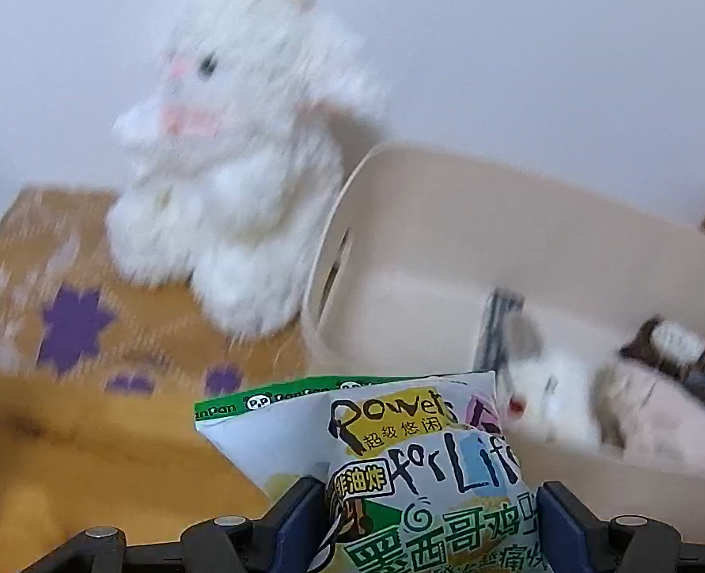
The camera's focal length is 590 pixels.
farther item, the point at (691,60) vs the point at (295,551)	The point at (691,60).
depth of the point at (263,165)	33.4 cm.
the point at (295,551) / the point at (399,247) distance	33.6 cm.
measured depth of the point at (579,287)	42.4 cm.
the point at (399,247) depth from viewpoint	42.7 cm.
